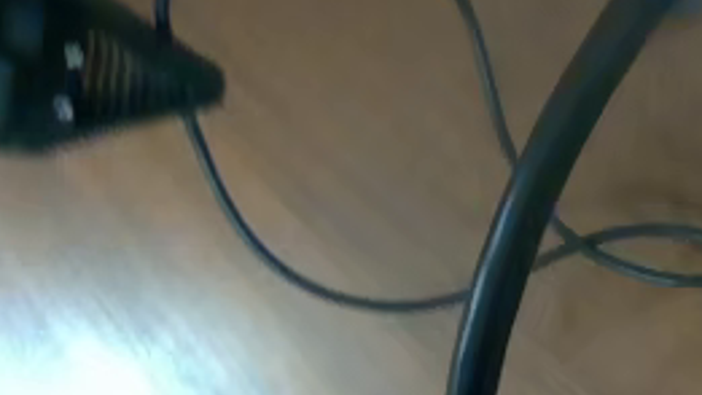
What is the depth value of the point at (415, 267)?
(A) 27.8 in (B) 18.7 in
B
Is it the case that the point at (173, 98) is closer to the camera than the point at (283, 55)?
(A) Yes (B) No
A
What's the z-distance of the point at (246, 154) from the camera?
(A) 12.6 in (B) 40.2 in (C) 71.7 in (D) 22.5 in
D
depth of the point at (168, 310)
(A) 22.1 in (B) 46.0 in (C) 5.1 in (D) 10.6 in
A
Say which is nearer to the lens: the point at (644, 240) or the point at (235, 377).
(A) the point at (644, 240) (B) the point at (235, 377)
A
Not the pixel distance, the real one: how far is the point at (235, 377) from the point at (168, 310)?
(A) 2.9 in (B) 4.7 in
A
